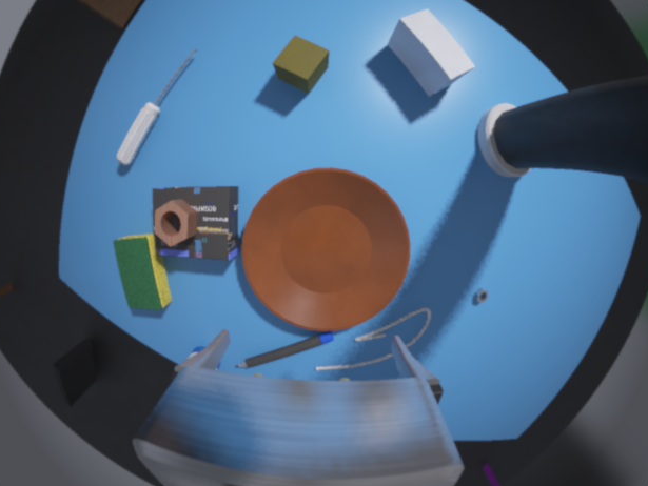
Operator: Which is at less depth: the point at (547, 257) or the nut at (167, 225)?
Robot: the nut at (167, 225)
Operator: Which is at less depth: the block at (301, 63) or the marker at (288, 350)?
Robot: the block
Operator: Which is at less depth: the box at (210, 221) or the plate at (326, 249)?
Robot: the box
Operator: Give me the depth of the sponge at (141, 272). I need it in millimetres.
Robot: 239 millimetres
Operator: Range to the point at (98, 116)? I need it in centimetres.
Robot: 22.3 centimetres
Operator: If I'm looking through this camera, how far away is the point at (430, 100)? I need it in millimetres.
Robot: 234 millimetres
